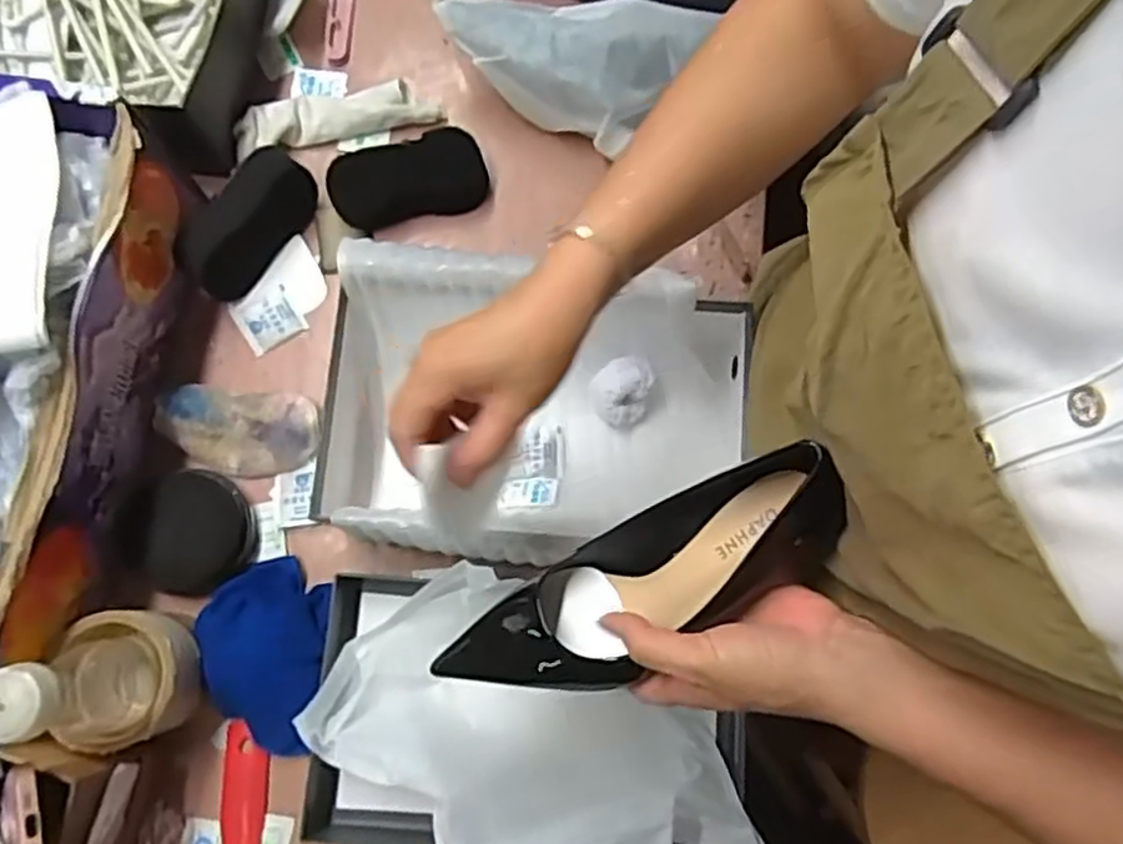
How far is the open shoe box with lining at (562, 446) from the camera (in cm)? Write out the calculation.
Edges: (325, 411), (742, 411)
Physical span ≈ 30.8 cm
Span in the image = 742 - 325 = 417 px
Focal length ≈ 810 px
Distance = focal length * physical span / span in the image = 810 * 30.8 / 417 = 59.8 cm
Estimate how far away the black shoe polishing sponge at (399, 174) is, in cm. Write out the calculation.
Edges: (332, 206), (485, 162)
Physical span ≈ 13.4 cm
Span in the image = sqrt((485 - 332)^2 + (206 - 162)^2) = 159 px
Distance = focal length * physical span / span in the image = 810 * 13.4 / 159 = 68.3 cm
